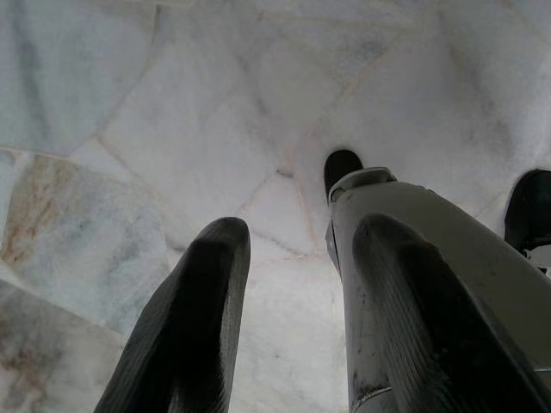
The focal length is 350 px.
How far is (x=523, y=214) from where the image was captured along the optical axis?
578 millimetres

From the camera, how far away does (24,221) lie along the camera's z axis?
747 mm

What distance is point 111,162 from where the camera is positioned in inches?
27.09

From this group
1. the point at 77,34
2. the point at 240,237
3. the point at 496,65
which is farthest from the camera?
the point at 77,34

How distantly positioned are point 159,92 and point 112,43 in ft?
0.442

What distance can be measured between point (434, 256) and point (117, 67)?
0.734m

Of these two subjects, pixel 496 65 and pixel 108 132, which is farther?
pixel 108 132

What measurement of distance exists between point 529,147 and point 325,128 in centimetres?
33.4

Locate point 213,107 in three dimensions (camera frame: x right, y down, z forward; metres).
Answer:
(-0.118, -0.173, 0.635)

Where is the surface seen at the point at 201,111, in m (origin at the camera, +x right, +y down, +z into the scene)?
(-0.141, -0.168, 0.639)

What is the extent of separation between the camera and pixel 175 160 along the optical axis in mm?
663

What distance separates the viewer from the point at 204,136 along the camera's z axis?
2.117 ft

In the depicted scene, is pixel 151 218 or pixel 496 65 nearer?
pixel 496 65

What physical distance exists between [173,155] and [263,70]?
0.228 meters

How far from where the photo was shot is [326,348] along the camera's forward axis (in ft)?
2.227

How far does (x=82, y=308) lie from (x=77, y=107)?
1.384 feet

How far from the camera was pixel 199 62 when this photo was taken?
63.5 cm

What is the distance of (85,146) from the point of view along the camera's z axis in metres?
0.693

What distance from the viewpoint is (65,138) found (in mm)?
699

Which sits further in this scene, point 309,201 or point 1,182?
point 1,182

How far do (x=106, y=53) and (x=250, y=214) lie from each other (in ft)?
1.360

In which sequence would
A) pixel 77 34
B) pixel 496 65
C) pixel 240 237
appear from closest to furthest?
1. pixel 240 237
2. pixel 496 65
3. pixel 77 34

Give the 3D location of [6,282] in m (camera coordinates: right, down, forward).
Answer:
(-0.606, 0.177, 0.778)
